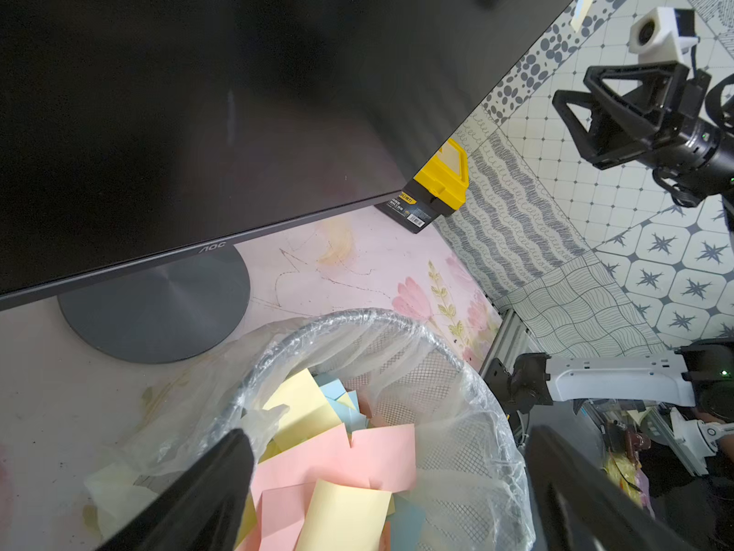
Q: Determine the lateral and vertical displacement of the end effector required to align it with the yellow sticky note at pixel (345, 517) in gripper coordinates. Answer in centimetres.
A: 3.4 cm to the left, then 17.4 cm down
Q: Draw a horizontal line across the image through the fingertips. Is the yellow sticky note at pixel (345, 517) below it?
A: yes
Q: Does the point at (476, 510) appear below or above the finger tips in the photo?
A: below
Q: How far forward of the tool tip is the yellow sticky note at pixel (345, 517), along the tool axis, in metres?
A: 0.068 m
